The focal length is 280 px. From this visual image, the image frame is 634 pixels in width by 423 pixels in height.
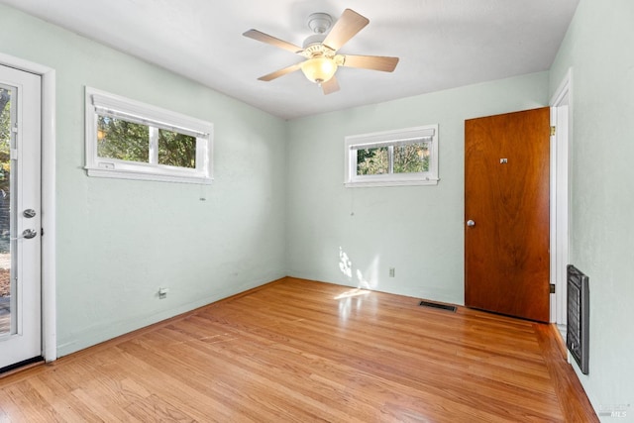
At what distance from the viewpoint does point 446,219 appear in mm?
3287

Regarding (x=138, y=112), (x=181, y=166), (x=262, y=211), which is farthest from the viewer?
(x=262, y=211)

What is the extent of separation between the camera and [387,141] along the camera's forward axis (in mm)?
3645

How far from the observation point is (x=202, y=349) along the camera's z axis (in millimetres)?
2246

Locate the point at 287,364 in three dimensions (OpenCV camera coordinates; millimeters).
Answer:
(-209, 1093, 2033)

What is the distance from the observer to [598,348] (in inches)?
59.9

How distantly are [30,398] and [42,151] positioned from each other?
1.60m

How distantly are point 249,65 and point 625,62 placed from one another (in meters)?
2.58

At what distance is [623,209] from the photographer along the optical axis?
1.27 metres

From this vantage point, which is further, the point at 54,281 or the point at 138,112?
the point at 138,112

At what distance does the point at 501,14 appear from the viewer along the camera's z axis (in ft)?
6.49

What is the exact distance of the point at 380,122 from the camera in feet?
12.1

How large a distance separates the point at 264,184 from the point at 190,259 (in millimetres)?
1499

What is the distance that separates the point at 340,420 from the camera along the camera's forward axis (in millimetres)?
1491

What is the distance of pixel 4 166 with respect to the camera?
1.89 metres

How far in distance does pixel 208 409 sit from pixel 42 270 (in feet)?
5.30

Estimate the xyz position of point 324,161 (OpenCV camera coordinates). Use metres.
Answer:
(0.11, -0.72, 4.15)

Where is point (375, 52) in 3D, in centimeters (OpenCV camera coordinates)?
(51, -138, 246)

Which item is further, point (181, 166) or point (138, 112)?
point (181, 166)

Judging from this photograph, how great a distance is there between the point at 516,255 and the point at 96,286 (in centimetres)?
380

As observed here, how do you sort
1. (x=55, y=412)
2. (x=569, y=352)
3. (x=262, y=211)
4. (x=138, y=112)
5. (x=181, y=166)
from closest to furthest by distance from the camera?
(x=55, y=412) < (x=569, y=352) < (x=138, y=112) < (x=181, y=166) < (x=262, y=211)

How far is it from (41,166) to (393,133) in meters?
3.40

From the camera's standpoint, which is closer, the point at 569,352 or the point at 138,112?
the point at 569,352
